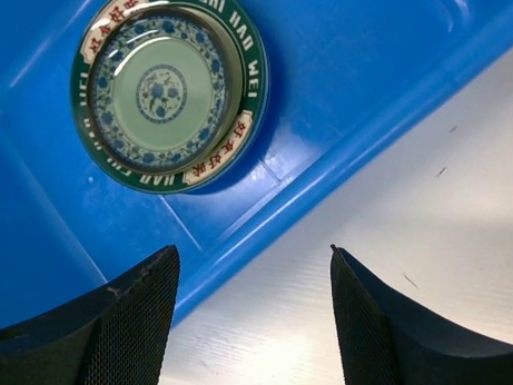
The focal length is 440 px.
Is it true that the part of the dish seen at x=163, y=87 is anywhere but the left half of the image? no
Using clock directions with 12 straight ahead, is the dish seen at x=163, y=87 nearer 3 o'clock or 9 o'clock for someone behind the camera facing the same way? 9 o'clock
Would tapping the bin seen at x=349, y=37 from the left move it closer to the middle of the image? no
